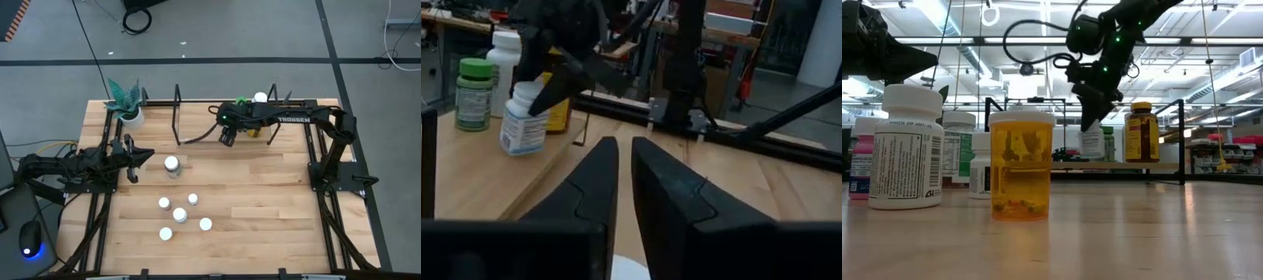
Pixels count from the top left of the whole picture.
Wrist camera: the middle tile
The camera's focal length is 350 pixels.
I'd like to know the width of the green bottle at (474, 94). ~0.05 metres
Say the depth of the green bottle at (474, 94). ~0.47 metres
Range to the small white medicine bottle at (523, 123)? ~0.43 metres
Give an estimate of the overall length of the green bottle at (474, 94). ~0.10 metres
